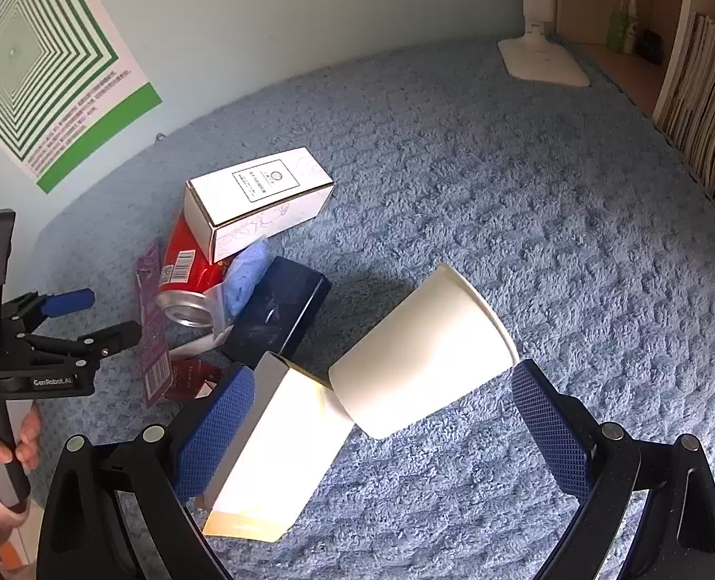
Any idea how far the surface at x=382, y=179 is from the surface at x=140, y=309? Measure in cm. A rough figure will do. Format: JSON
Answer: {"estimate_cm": 29}
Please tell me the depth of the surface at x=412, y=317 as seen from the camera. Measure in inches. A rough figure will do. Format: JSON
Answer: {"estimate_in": 7}
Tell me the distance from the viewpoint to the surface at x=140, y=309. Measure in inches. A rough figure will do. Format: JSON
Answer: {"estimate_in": 11}
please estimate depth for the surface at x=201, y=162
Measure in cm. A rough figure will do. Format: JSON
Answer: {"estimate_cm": 39}
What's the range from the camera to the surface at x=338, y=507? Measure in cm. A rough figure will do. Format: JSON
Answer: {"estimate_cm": 18}
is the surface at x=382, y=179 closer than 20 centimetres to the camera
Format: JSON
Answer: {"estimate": false}
